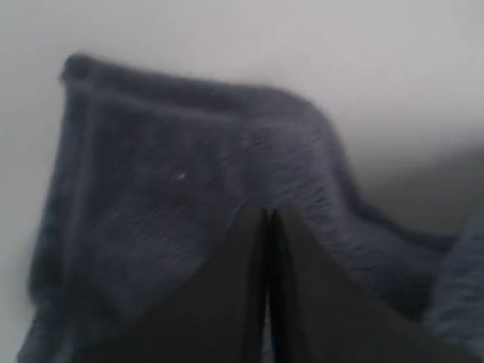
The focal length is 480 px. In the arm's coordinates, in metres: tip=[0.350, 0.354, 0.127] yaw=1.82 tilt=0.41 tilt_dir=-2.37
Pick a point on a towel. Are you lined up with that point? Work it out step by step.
Towel: at (161, 156)
Going straight down, the gripper lands at: (314, 192)
Gap right in the picture ~ -0.084 m
Gap up in the picture ~ 0.017 m
Picture right, in the arm's axes = (cos(yaw), sin(yaw)) = (cos(1.82), sin(1.82)) = (-0.247, 0.969)
Picture up, in the arm's axes = (-sin(yaw), cos(yaw)) = (-0.969, -0.247)
Move = gap right * picture right + gap up * picture up = -0.084 * (-0.247, 0.969) + 0.017 * (-0.969, -0.247) = (0.004, -0.086) m
Goal = tip + move = (0.350, 0.354) + (0.004, -0.086) = (0.354, 0.268) m
Distance to move = sqrt(0.004**2 + (-0.086)**2) = 0.086 m
Lined up (within 0.02 m)? 0.086 >= 0.02, so no
